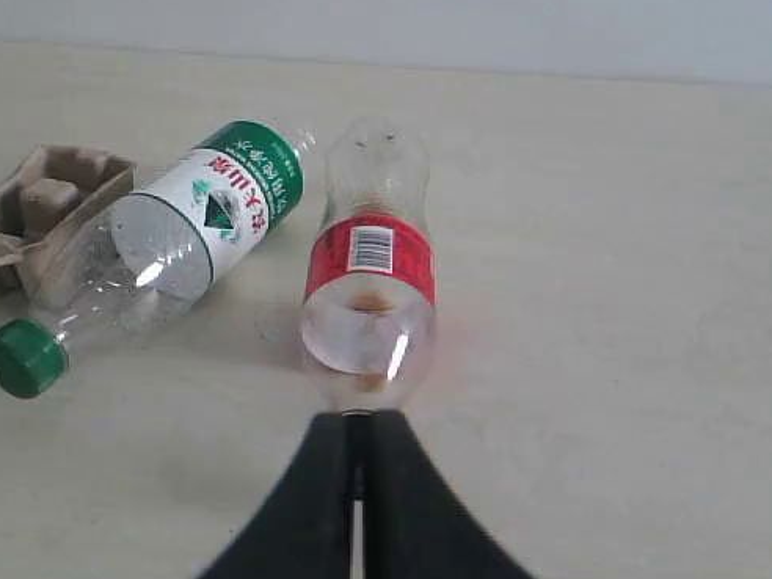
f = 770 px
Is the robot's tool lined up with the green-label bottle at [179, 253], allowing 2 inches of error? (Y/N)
N.

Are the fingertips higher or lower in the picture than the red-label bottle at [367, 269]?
Lower.

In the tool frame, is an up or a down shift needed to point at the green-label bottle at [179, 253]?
Down.

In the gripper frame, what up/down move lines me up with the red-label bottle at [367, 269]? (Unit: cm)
5 centimeters down.

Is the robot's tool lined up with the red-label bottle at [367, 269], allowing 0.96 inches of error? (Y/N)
N.

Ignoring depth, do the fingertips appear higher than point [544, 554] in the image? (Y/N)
Y.

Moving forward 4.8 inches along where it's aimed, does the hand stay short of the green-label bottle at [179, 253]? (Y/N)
Y.

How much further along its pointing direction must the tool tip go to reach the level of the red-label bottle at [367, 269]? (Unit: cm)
Around 21 centimeters.

